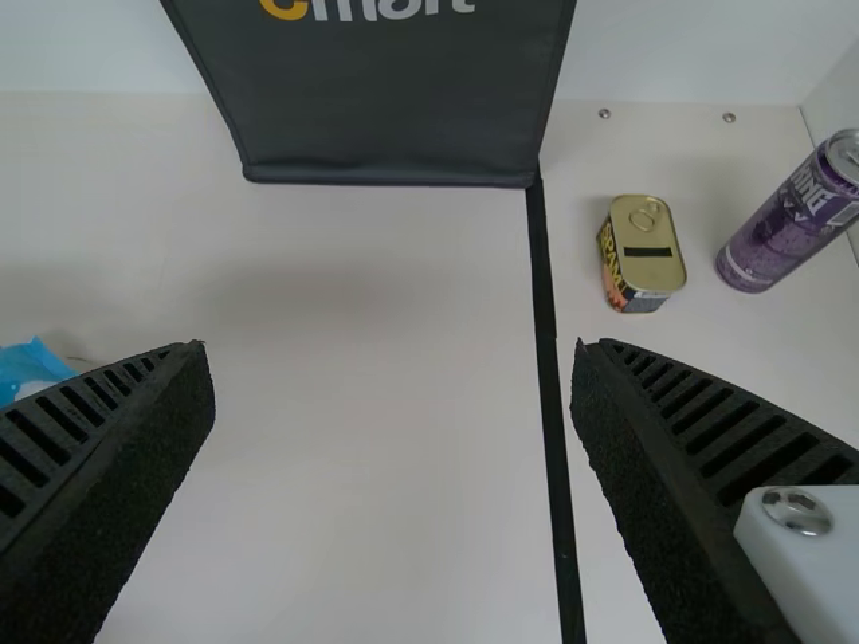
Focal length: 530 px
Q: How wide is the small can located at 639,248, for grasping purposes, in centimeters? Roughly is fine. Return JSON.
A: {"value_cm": 6}
